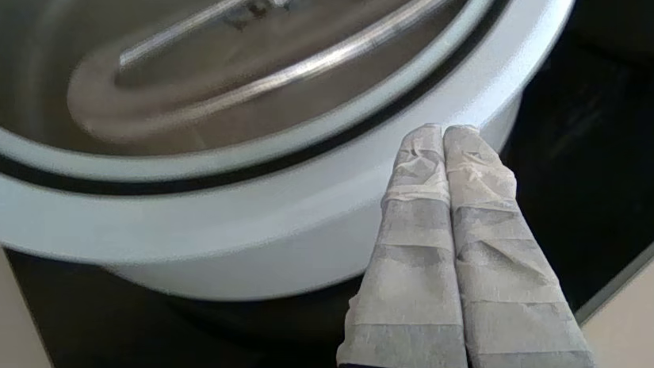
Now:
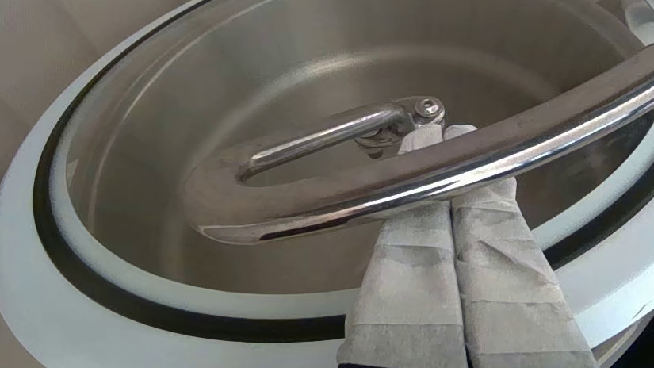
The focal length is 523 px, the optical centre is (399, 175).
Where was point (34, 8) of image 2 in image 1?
out of view
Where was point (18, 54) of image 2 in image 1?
out of view
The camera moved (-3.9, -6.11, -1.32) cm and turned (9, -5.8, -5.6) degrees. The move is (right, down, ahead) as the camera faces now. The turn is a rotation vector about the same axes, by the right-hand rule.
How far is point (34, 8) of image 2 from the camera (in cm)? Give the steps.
Same point in image 1: out of view, so can't triangulate
Depth by eye ≈ 37.4 cm
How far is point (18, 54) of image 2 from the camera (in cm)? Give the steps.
Same point in image 1: out of view, so can't triangulate
Depth by eye ≈ 38.8 cm
